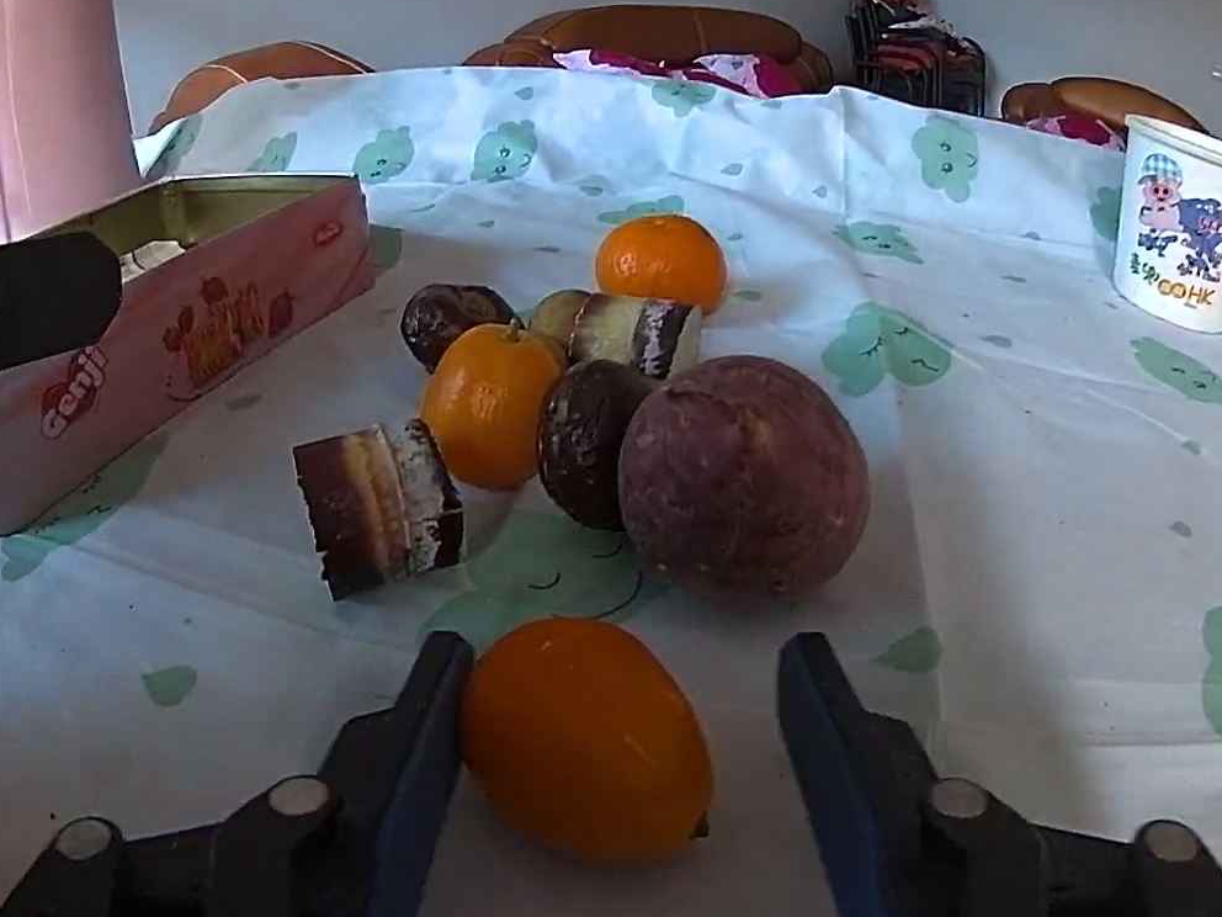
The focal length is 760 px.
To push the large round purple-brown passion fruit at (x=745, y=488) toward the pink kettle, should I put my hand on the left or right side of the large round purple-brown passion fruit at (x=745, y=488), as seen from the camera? right
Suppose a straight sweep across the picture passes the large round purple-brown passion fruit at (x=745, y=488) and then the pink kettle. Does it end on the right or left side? left
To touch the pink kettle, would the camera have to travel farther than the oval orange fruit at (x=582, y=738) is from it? yes
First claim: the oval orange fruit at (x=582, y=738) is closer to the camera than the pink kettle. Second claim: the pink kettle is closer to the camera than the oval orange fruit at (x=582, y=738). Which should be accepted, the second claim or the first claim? the first claim
